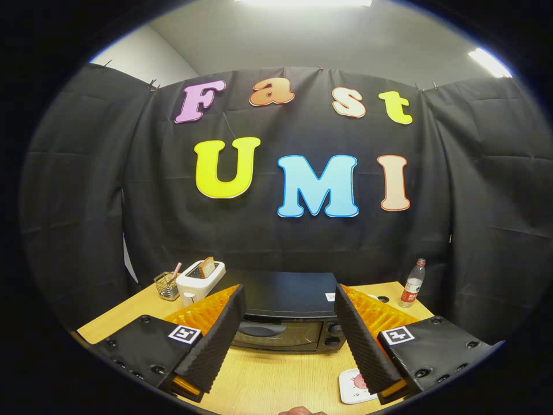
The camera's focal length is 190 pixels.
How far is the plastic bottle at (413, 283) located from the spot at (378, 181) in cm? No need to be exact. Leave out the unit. 52
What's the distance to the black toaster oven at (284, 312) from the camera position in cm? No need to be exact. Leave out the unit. 31
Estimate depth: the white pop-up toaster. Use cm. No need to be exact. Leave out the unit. 47
